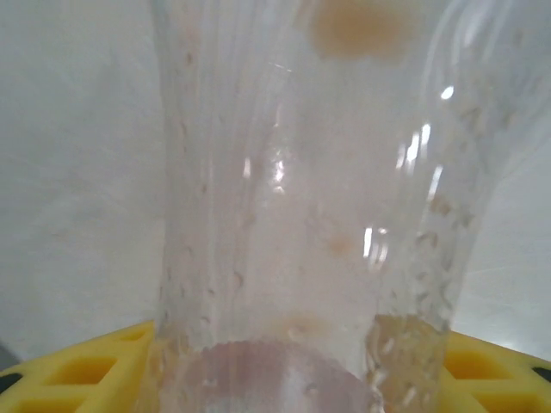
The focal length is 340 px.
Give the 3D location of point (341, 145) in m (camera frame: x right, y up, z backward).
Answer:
(0.050, 0.044, -0.239)

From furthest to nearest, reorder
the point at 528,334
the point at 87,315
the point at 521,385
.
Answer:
1. the point at 87,315
2. the point at 528,334
3. the point at 521,385

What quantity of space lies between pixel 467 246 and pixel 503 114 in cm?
9.5

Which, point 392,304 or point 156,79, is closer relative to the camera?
point 392,304

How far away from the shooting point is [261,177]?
0.242m

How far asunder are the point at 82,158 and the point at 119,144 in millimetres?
32

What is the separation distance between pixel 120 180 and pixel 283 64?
14.8 centimetres

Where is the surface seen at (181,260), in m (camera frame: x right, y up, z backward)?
(-0.065, -0.038, -0.247)

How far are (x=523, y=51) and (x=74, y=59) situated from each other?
12.98 inches

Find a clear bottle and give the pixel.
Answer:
[301, 224]

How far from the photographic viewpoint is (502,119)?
0.231 meters

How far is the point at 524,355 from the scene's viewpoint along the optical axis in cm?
6.7

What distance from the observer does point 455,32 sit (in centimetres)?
23.5

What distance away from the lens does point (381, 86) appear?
0.784 feet

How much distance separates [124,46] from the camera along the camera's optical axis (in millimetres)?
260

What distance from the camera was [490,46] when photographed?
0.233m

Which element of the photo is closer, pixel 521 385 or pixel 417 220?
pixel 521 385

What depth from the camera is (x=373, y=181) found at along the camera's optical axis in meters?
0.237
